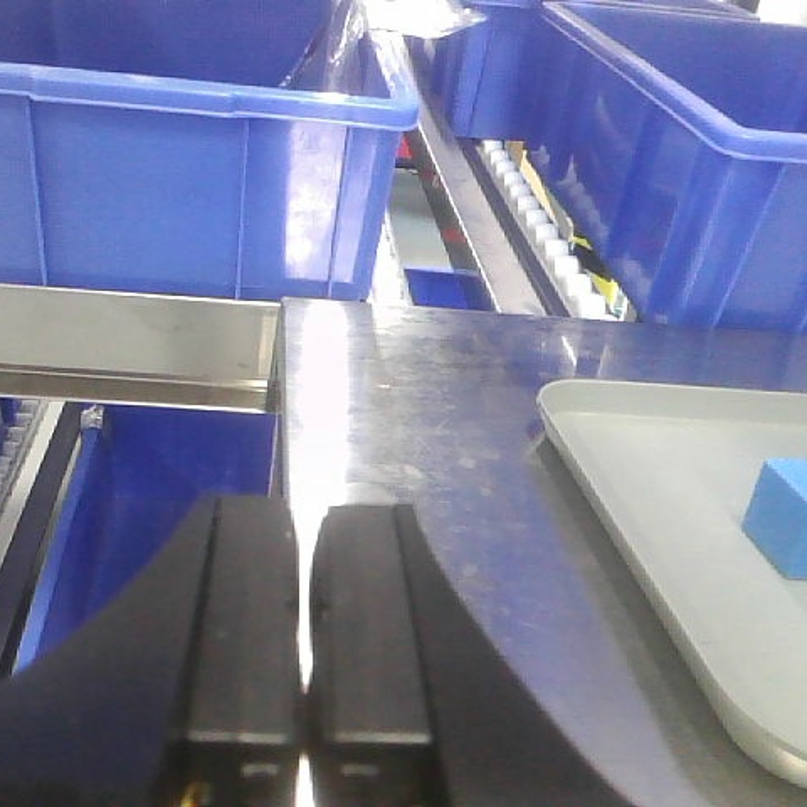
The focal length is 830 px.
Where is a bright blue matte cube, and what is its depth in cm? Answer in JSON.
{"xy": [796, 508], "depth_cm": 32.3}
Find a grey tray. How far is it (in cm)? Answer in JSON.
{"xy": [664, 458], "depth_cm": 40.9}
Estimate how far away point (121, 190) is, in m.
0.55
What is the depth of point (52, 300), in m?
0.58
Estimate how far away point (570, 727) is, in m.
0.27
